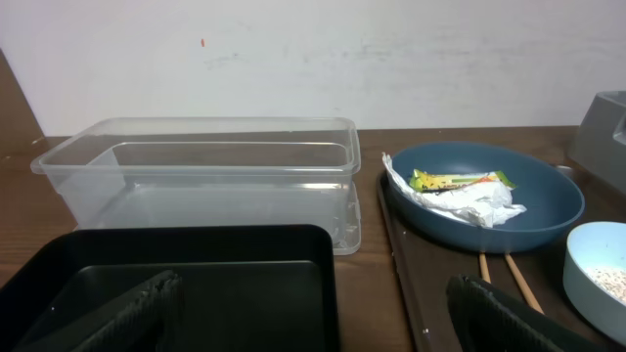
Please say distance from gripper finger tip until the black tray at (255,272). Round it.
About 0.23 meters.
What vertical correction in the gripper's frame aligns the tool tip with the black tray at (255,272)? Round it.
Down by 0.15 meters.
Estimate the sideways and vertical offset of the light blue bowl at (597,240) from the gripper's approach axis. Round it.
Right by 0.26 meters, down by 0.11 meters.
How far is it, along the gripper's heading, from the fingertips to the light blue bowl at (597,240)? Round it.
About 0.16 meters.
